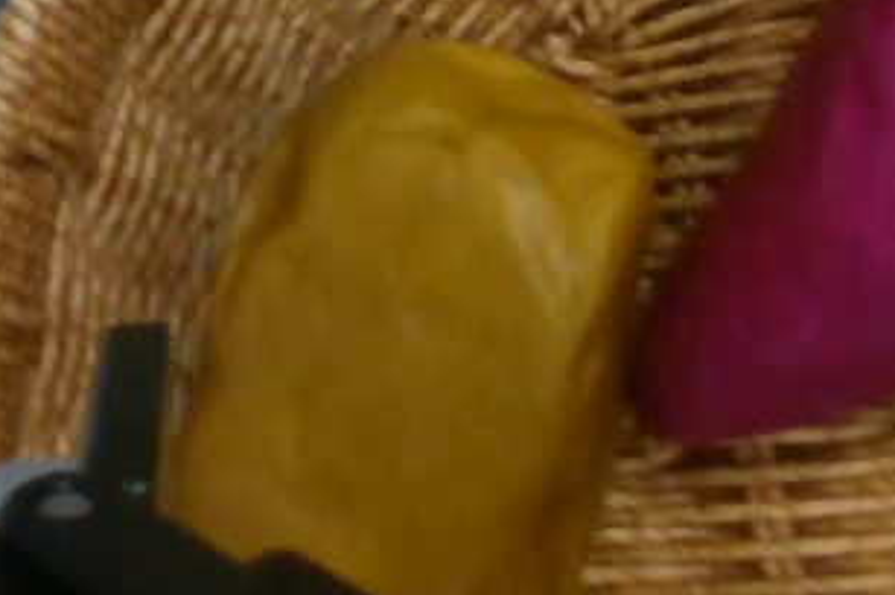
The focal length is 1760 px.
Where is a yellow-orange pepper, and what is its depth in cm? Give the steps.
Position in the image: (409, 398)
Opposite edges: (219, 276), (622, 391)
Size in the image = √((622 − 219)² + (391 − 276)²) = 419 px
True size ≈ 5.7 cm
Distance = focal length × true size ÷ size in the image = 1760 × 5.7 ÷ 419 = 23.9 cm
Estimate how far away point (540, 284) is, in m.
0.227
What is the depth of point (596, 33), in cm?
27.7
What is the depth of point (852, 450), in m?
0.256
